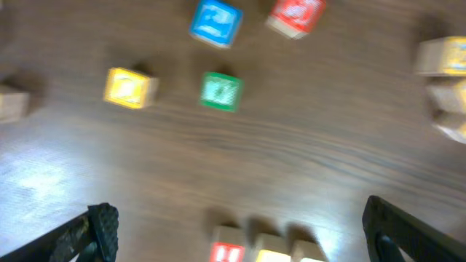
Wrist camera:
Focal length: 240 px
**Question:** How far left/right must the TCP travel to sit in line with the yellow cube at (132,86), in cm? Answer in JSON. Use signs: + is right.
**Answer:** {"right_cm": -9.2}

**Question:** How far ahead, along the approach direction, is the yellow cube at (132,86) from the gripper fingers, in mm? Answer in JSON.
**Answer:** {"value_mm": 140}

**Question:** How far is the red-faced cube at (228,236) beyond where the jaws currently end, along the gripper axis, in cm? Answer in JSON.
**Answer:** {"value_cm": 11.3}

